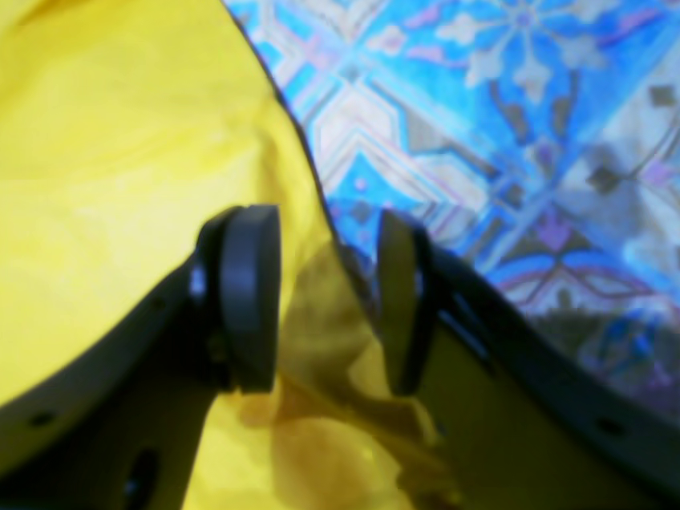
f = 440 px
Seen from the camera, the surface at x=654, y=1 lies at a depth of 157 millimeters.
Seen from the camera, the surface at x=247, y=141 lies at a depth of 169 millimeters.
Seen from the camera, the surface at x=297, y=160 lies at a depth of 164 millimeters.
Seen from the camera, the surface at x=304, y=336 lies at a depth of 149 millimeters.
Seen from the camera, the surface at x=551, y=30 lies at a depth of 160 millimeters.
